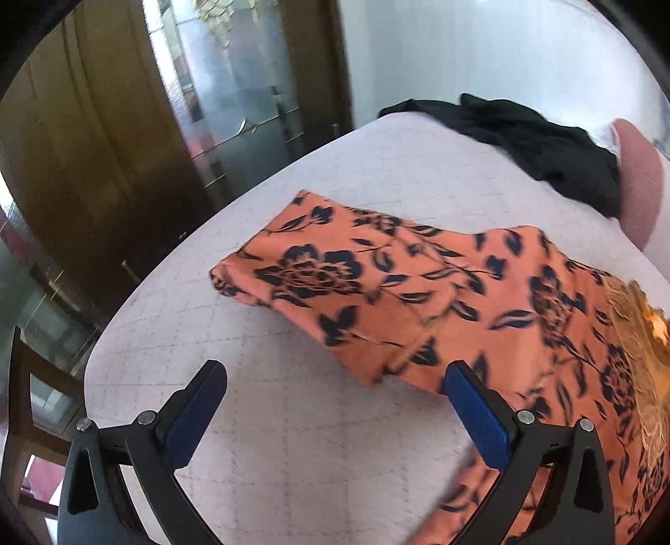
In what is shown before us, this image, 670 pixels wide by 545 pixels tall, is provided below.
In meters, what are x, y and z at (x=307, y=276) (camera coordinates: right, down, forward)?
(-0.019, -0.009, 0.184)

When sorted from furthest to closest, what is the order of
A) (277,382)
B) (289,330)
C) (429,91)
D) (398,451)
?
1. (429,91)
2. (289,330)
3. (277,382)
4. (398,451)

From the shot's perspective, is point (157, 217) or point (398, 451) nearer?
point (398, 451)

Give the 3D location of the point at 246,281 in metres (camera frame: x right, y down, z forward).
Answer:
(-0.062, -0.006, 0.178)

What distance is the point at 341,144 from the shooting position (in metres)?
0.36

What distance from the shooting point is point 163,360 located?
0.18 m

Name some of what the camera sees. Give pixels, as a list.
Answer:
- black garment (536, 143)

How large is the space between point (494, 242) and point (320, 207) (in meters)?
0.16

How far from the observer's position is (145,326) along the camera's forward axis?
21.0 centimetres

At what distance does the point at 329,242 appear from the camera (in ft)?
0.66

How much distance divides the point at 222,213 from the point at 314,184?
0.12 meters

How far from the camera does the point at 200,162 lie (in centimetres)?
50.6

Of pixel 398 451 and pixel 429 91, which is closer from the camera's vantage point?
pixel 398 451

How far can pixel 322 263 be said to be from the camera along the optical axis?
0.19 m

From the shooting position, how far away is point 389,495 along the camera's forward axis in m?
0.11

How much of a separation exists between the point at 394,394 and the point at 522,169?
0.37 metres

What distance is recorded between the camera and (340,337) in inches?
5.36

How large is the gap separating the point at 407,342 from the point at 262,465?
11.4 centimetres
